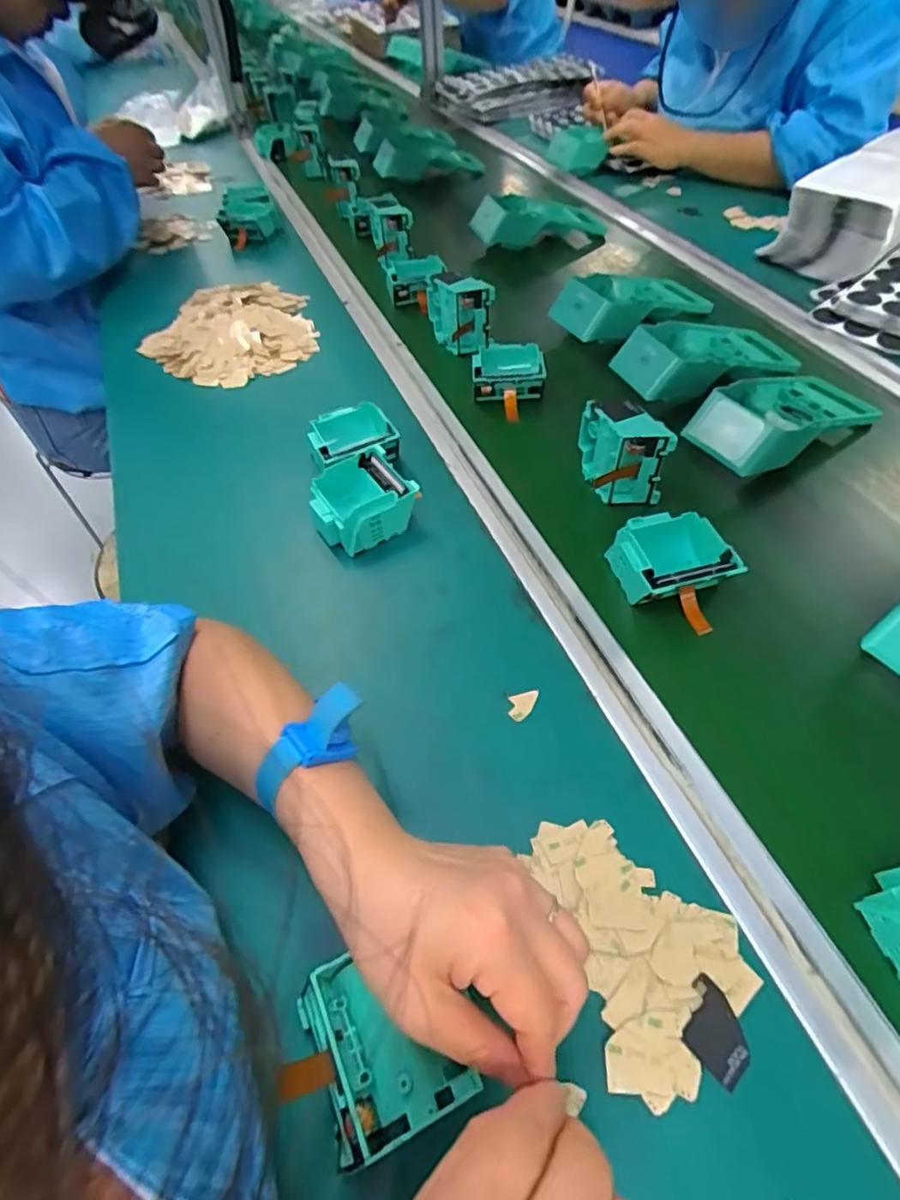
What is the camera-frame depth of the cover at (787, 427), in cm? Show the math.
Edge pixels: (681, 436), (880, 414)
Actual span across the view ≈ 18.3 cm
Span in the image = √((880 − 681)² + (436 − 414)²) = 200 px
Focal length ≈ 590 px
Depth = focal length × actual span / span in the image = 590 × 18.3 / 200 = 54.0 cm
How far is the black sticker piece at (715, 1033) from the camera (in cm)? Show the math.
Edge pixels: (693, 980), (744, 1074)
Actual span across the view ≈ 5.2 cm
Span in the image = √((744 − 693)² + (1074 − 980)²) = 107 px
Depth = focal length × actual span / span in the image = 590 × 5.2 / 107 = 28.7 cm
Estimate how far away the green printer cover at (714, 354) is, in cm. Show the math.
Edge pixels: (617, 376), (786, 351)
Actual span across the view ≈ 17.6 cm
Span in the image = √((786 − 617)² + (376 − 351)²) = 171 px
Depth = focal length × actual span / span in the image = 590 × 17.6 / 171 = 60.7 cm
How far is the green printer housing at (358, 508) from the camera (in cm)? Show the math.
Edge pixels: (317, 531), (416, 483)
Actual span across the view ≈ 9.4 cm
Span in the image = √((416 − 317)² + (531 − 483)²) = 110 px
Depth = focal length × actual span / span in the image = 590 × 9.4 / 110 = 50.4 cm
